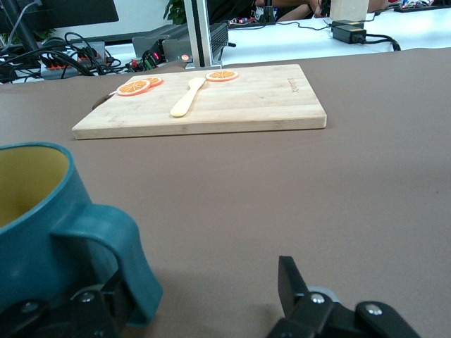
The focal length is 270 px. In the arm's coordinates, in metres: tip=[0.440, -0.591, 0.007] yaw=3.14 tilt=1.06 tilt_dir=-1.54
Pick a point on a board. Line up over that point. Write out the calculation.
Board: pixel (204, 99)
Where the gripper would land: (213, 290)
Error right in the image ≈ -0.020 m
Error up in the image ≈ 0.295 m
Image right, in the arm's axes = (cos(yaw), sin(yaw)) = (cos(3.14), sin(3.14)) = (-1.000, 0.002)
Image up, in the arm's axes = (-sin(yaw), cos(yaw)) = (-0.002, -1.000)
Move = error right × image right + error up × image up = -0.020 × (-1.000, 0.002) + 0.295 × (-0.002, -1.000) = (0.019, -0.295) m
Goal = tip + move = (0.440, -0.591) + (0.019, -0.295) = (0.459, -0.886) m
Length of the move = √(0.019² + (-0.295)²) = 0.296 m
Lined up before the move (within 0.02 m)? 0.296 ≥ 0.02, so no
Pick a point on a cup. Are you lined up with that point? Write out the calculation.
Cup: pixel (41, 225)
Where the gripper would land: (213, 290)
Error right in the image ≈ -0.056 m
Error up in the image ≈ -0.025 m, after correcting for the viewing angle (in raw pixels, the point is above the landing spot)
Image right, in the arm's axes = (cos(yaw), sin(yaw)) = (cos(3.14), sin(3.14)) = (-1.000, 0.002)
Image up, in the arm's axes = (-sin(yaw), cos(yaw)) = (-0.002, -1.000)
Move = error right × image right + error up × image up = -0.056 × (-1.000, 0.002) + (-0.025) × (-0.002, -1.000) = (0.056, 0.025) m
Goal = tip + move = (0.440, -0.591) + (0.056, 0.025) = (0.496, -0.566) m
Length of the move = √(0.056² + 0.025²) = 0.061 m
Lined up (within 0.02 m)? 0.061 ≥ 0.02, so no
